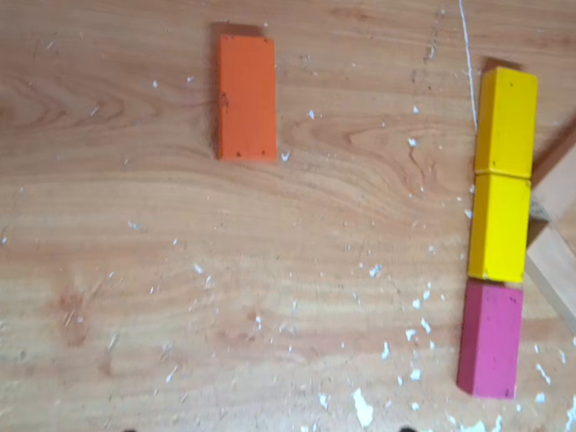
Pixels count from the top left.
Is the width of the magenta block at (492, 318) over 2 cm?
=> yep
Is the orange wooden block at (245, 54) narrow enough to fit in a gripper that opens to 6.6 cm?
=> yep
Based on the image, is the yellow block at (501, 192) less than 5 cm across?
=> yep
